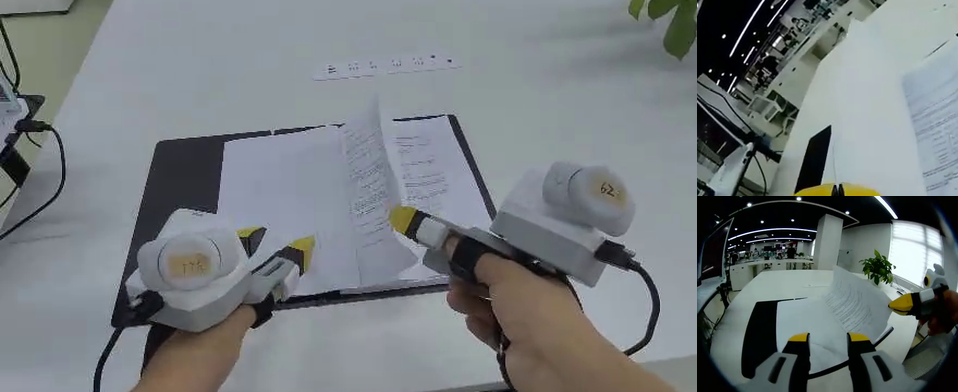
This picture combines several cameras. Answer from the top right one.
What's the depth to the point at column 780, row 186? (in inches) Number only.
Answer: 20.5
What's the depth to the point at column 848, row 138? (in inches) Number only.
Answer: 15.6
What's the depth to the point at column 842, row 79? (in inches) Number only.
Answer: 26.9
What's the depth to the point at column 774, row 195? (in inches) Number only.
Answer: 20.2
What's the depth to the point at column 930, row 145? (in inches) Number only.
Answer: 8.5
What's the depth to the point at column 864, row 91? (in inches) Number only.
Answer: 19.4
